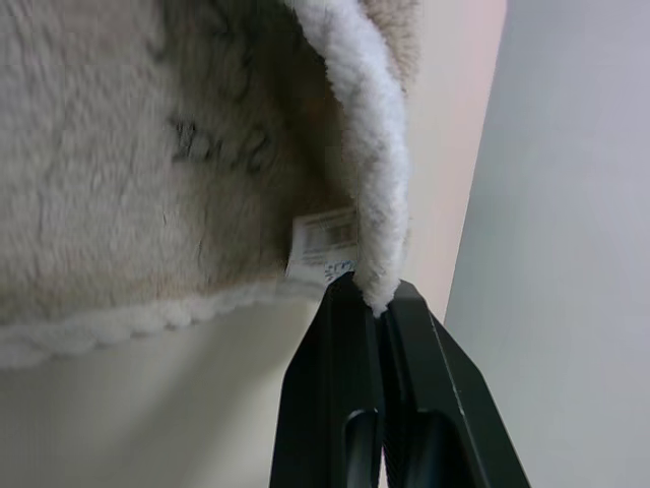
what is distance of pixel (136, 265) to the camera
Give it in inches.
Around 2.9 inches

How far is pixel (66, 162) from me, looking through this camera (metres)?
Around 0.062 metres

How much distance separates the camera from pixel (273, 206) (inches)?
Around 3.7 inches

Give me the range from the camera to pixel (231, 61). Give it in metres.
Around 0.075 metres

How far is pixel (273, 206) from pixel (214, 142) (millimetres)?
Around 21 millimetres

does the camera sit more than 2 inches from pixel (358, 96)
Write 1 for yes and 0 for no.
1

